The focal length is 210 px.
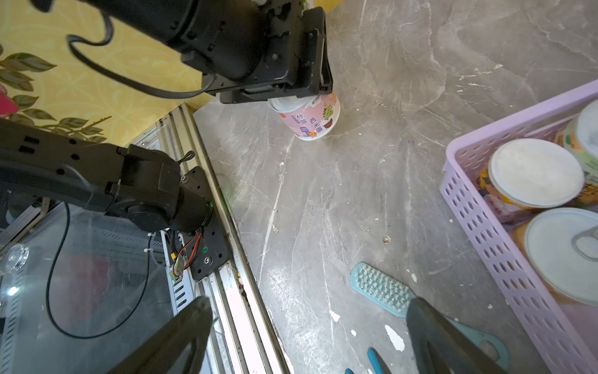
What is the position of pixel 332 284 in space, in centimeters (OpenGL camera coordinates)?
(3.8, -11.9, -28.0)

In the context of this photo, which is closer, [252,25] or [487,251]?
[252,25]

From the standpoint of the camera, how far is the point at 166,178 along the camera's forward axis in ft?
0.916

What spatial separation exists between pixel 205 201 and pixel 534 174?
0.420 meters

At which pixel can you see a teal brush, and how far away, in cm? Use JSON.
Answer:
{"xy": [382, 288], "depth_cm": 25.2}

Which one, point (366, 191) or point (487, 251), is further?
point (366, 191)

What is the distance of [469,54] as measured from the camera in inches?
13.87

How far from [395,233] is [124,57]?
57.1 centimetres

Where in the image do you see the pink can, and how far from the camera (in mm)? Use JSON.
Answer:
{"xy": [307, 119], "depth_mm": 256}

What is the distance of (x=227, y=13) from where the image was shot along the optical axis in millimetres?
137

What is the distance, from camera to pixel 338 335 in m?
0.257

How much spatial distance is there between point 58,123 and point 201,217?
1.275ft

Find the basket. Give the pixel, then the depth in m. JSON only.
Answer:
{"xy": [485, 233], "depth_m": 0.211}

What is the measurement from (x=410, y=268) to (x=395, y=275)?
0.067ft

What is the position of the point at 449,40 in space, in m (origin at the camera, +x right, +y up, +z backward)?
(0.259, 0.247, -0.375)

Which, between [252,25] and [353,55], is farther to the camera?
[353,55]

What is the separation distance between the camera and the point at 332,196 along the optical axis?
32.7 centimetres

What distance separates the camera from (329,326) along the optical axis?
26.3cm

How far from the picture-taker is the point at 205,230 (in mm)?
356

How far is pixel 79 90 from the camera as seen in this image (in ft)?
1.351
